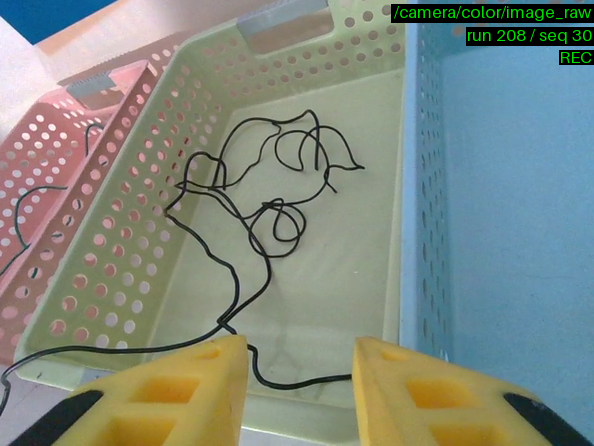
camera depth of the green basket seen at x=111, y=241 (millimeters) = 253
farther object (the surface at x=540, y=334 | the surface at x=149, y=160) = surface at x=149, y=160
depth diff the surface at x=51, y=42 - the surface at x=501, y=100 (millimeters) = 163
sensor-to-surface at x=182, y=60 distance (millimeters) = 327
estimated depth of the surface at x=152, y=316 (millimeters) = 274
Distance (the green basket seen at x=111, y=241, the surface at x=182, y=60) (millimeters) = 177
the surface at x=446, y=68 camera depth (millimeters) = 277
